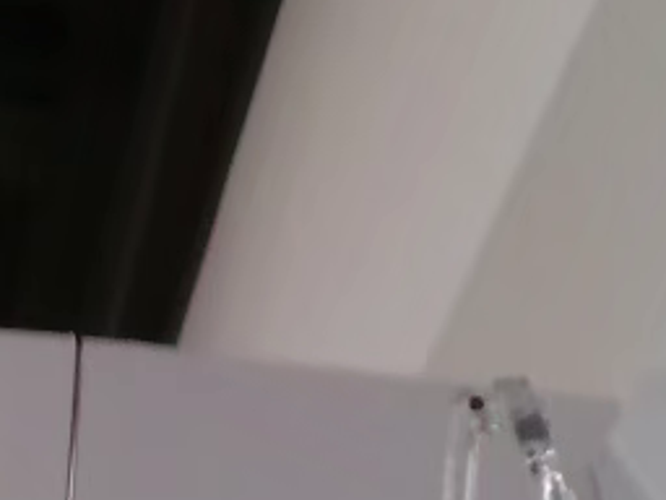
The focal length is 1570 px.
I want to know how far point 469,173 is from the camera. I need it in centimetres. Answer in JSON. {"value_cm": 154.3}
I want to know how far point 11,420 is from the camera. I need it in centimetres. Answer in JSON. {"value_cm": 97.1}
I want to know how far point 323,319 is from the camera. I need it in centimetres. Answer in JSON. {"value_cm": 201.7}
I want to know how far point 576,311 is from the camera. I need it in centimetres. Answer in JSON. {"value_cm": 128.8}
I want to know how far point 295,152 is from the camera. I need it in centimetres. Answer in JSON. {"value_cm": 226.9}
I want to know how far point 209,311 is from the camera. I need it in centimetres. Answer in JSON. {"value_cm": 280.4}
